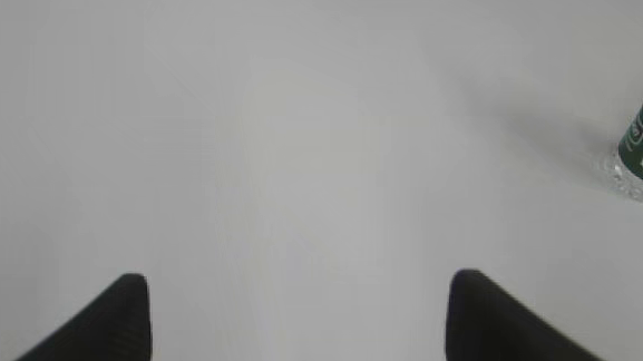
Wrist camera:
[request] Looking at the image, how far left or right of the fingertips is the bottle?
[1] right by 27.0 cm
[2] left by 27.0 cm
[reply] [1] right by 27.0 cm
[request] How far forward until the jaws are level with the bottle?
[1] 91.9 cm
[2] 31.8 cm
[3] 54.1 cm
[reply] [2] 31.8 cm
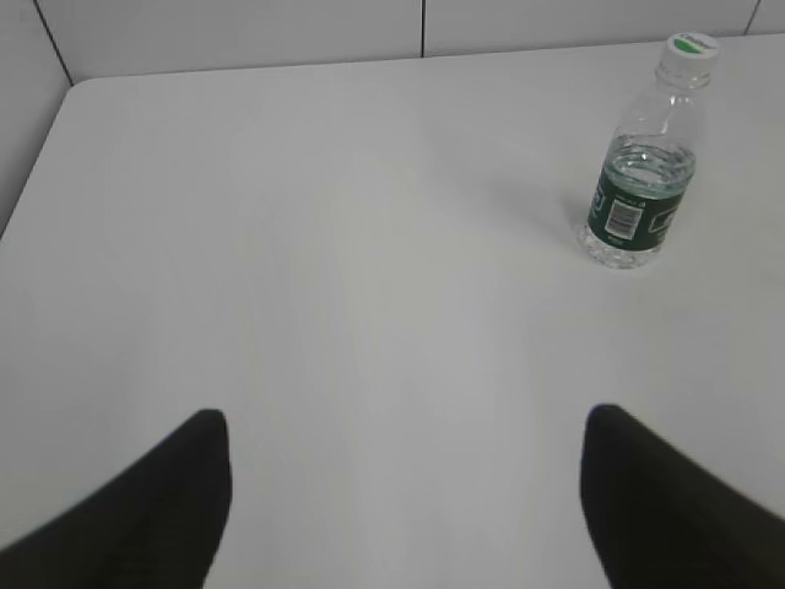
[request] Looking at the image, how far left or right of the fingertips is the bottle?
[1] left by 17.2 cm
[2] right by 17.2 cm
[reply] [2] right by 17.2 cm
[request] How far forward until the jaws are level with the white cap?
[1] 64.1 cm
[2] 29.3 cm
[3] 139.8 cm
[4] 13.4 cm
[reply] [2] 29.3 cm
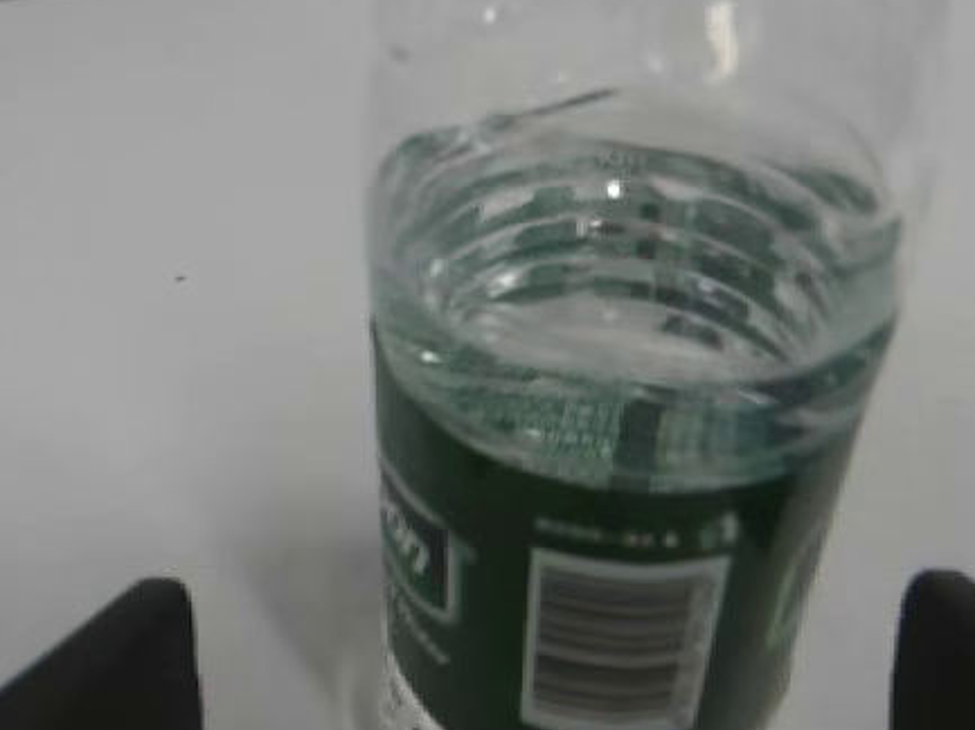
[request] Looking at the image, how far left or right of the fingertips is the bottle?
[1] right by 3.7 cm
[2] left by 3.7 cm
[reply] [1] right by 3.7 cm
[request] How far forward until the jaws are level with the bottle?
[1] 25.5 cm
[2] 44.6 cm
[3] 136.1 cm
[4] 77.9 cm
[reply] [1] 25.5 cm
